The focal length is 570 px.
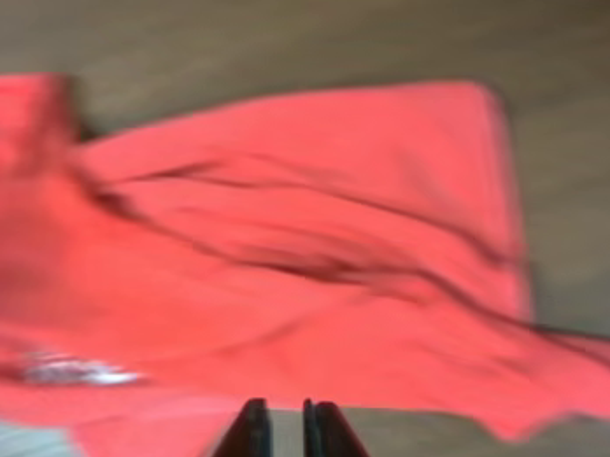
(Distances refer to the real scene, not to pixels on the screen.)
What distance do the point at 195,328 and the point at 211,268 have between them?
3.8cm

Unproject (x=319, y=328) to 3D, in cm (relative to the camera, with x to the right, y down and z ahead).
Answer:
(0.8, 5.7, 32.8)

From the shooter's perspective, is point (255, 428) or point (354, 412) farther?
point (354, 412)

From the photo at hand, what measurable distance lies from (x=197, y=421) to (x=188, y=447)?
0.016m

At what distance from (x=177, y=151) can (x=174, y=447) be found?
186mm

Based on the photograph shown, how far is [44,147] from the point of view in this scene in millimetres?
398

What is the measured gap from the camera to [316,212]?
352 millimetres

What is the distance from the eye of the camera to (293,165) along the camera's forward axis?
360 mm

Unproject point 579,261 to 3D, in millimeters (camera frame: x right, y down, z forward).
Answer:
(154, 19, 320)

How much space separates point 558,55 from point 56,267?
0.347 metres

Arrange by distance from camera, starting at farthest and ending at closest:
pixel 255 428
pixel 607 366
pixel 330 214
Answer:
pixel 330 214 → pixel 607 366 → pixel 255 428

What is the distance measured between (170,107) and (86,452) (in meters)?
0.229

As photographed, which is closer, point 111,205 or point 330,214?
point 330,214

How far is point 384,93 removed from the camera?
0.356 m

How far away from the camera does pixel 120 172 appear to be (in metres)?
0.383

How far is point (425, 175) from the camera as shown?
0.343 m

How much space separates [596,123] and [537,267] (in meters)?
0.092

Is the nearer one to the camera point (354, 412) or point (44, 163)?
point (354, 412)

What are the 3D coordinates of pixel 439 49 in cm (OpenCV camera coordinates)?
(8.4, -11.3, 35.7)

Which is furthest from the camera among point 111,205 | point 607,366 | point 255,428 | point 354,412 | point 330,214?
point 111,205

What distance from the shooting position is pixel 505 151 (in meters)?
0.338

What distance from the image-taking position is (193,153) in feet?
1.230

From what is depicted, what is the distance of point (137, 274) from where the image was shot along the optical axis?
36.7cm
